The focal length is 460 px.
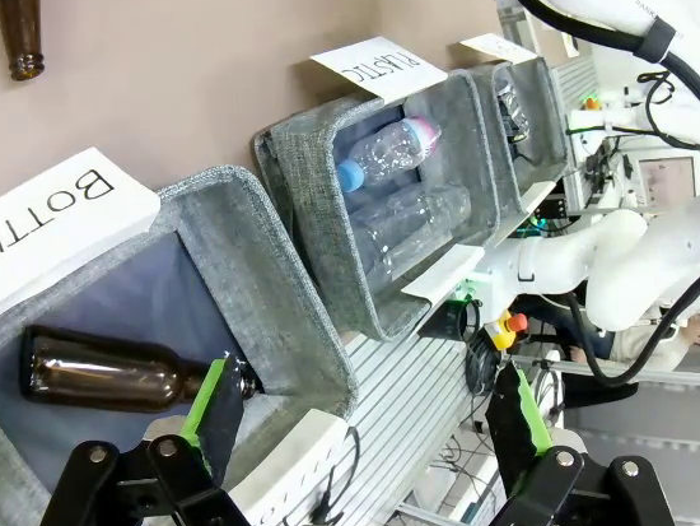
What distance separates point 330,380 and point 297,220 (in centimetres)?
14.9

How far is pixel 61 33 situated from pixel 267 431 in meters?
0.376

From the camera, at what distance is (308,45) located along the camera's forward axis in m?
0.471

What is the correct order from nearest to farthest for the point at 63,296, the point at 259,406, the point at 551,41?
the point at 63,296
the point at 259,406
the point at 551,41

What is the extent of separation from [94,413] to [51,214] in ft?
0.534

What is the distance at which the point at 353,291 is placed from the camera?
419mm

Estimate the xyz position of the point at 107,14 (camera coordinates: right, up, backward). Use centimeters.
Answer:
(-19.7, 20.6, -30.2)

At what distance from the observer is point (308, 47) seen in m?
0.471

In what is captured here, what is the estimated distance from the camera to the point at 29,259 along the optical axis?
0.703ft

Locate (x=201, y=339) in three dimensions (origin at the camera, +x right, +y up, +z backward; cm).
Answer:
(-12.9, -6.6, -38.2)

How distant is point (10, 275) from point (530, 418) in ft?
0.831

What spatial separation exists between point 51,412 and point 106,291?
0.103m

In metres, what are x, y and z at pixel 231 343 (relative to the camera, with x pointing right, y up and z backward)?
(-0.109, -0.073, -0.405)

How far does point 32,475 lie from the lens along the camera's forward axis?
0.844ft

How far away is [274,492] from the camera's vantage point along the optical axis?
0.323 meters

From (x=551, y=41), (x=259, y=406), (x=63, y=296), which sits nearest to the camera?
(x=63, y=296)

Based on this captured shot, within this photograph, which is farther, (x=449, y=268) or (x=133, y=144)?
(x=449, y=268)

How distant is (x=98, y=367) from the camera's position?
0.290 metres

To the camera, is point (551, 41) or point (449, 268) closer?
point (449, 268)

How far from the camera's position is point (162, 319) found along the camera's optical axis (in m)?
0.353

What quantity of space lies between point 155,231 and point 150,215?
93mm

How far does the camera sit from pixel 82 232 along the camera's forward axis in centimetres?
23.5

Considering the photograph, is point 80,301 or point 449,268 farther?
point 449,268
